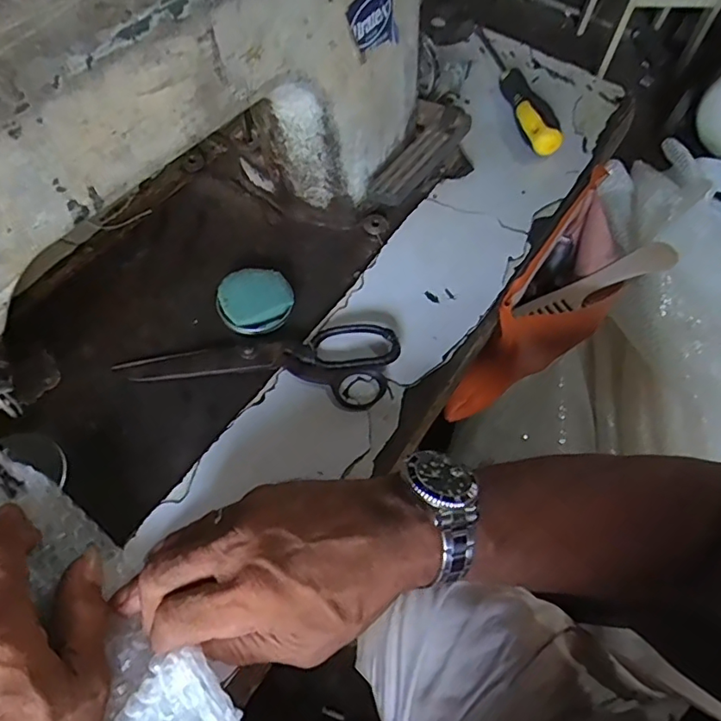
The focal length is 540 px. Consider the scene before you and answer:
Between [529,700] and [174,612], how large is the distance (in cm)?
34.0

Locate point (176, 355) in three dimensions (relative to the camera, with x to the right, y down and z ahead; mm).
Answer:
(-130, -3, 384)

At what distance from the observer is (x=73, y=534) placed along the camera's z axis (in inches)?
12.49

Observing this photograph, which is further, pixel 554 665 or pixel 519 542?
pixel 554 665

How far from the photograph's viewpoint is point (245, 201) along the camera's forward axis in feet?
1.521

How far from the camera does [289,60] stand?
29.3cm

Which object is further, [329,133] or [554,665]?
[554,665]

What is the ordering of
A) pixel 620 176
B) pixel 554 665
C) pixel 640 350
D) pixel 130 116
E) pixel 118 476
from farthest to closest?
pixel 620 176 > pixel 640 350 > pixel 554 665 > pixel 118 476 > pixel 130 116

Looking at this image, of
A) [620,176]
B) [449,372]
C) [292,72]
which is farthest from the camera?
[620,176]

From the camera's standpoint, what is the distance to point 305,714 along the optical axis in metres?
0.890

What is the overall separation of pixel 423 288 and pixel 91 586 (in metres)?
0.290

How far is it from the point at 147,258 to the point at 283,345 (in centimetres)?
14.0

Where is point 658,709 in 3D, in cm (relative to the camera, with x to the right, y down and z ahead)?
(22.7, 26.6, 41.5)

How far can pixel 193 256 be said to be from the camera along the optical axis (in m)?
0.429

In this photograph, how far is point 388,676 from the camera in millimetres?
489

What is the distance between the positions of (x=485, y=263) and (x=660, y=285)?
0.588 meters

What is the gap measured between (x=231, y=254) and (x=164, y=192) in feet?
0.307

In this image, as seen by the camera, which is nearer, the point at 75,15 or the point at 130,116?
the point at 75,15

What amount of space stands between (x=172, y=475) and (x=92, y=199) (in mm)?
179

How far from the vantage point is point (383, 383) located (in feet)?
1.227

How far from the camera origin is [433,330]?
1.322 feet

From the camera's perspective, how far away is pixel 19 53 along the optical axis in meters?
0.192

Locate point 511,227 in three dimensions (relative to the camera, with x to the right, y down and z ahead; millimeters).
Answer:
(126, -111, 452)
